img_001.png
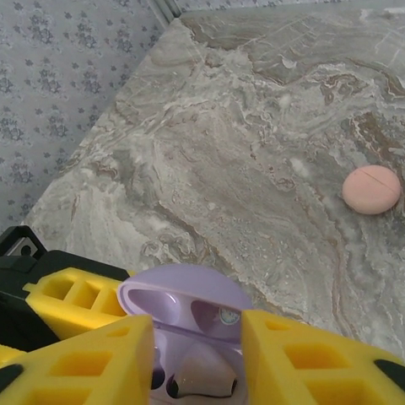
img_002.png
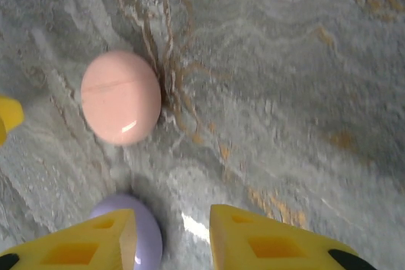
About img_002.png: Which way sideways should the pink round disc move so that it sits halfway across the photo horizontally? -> right
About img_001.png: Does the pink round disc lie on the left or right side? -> right
